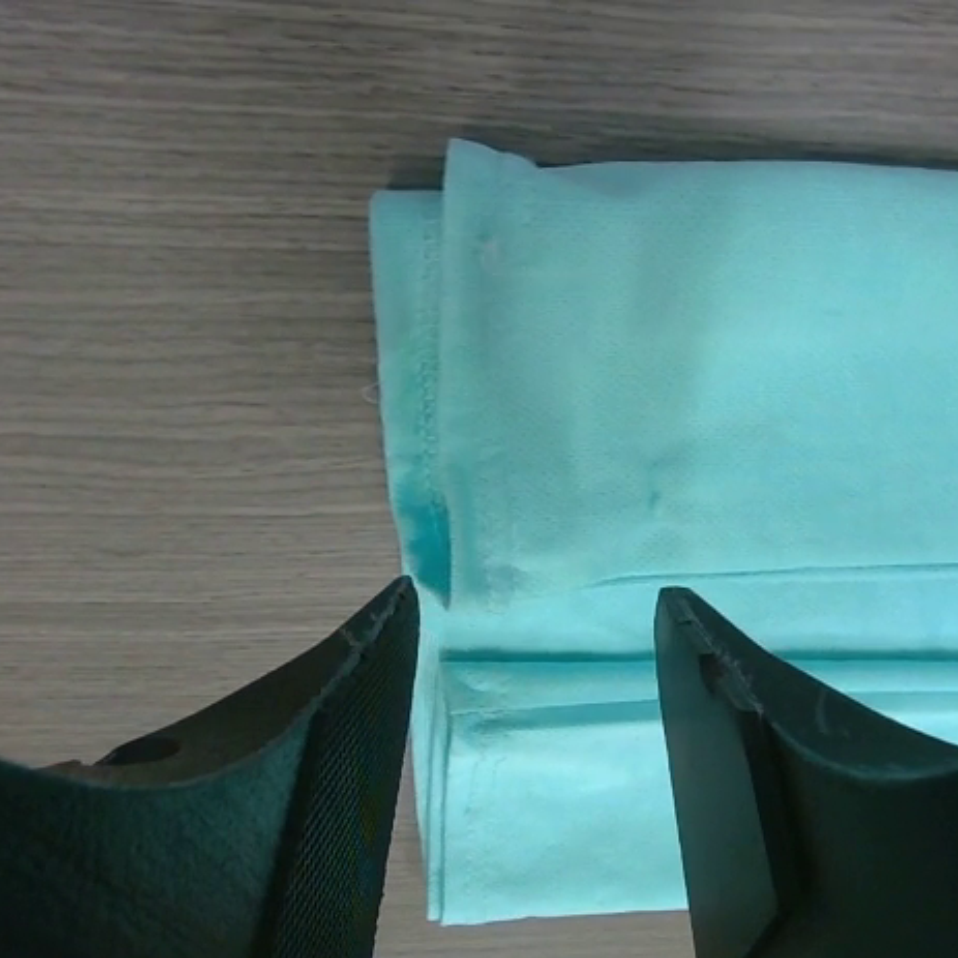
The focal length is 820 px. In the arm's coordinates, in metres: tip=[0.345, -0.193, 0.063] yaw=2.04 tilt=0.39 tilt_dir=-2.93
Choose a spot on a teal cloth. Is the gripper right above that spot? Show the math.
Teal cloth: pixel (896, 412)
Spot straight below the gripper: (522, 482)
Error right in the picture ≈ 0.089 m
Error up in the picture ≈ 0.016 m
Picture right, in the arm's axes = (cos(yaw), sin(yaw)) = (cos(2.04), sin(2.04)) = (-0.452, 0.892)
Picture up, in the arm's axes = (-sin(yaw), cos(yaw)) = (-0.892, -0.452)
Move = error right × picture right + error up × picture up = 0.089 × (-0.452, 0.892) + 0.016 × (-0.892, -0.452) = (-0.054, 0.072) m
Target = tip + move = (0.345, -0.193) + (-0.054, 0.072) = (0.291, -0.121) m
Distance to move = √((-0.054)² + 0.072²) = 0.090 m
Lined up (within 0.02 m)? 0.090 ≥ 0.02, so no
